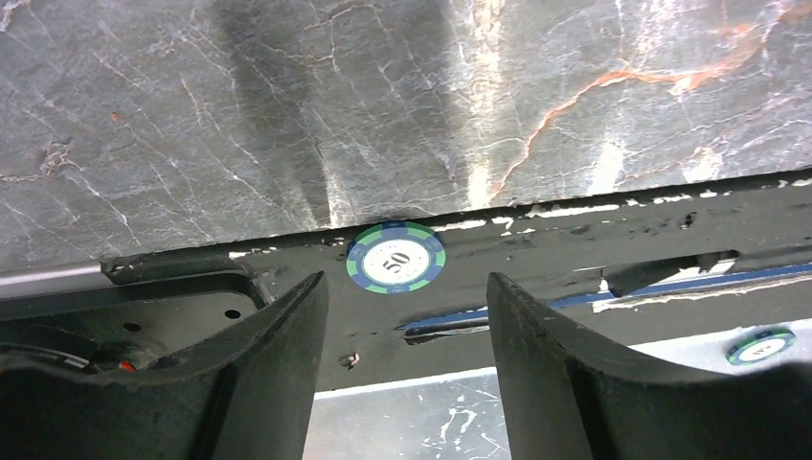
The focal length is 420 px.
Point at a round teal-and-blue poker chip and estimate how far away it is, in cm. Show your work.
Pixel: (395, 253)
Edge pixels: (347, 257), (445, 257)
Span in the image = 445 - 347 = 98 px
Physical span ~ 4.0 cm
Depth = focal length * physical span / span in the image = 420 * 4.0 / 98 = 17.1 cm
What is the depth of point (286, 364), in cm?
9.9
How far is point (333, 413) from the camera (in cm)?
25.7
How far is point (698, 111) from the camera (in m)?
0.139
